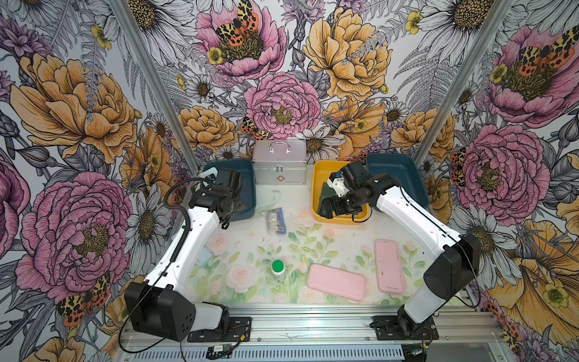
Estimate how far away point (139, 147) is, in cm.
82.8
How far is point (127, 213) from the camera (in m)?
0.765
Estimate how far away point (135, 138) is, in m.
0.808
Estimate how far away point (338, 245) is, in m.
0.960
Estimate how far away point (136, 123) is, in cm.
81.2
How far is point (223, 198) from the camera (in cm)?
55.1
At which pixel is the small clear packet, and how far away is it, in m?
(275, 223), 0.984 m
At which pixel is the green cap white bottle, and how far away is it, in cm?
(278, 268), 79.1 cm
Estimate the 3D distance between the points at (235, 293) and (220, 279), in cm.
8.2
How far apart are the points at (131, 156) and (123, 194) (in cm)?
13.3
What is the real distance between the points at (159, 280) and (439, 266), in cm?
53.3
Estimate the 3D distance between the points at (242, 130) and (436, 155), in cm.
93.5
